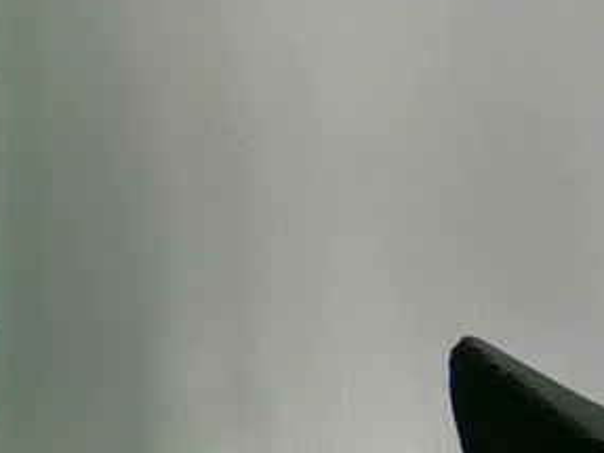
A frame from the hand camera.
- the surface at x=59, y=171 range from camera (cm): 40.8
- lens-to-surface at x=226, y=272 distance (cm): 41.4
- camera range to the surface at x=270, y=426 (cm): 40.3
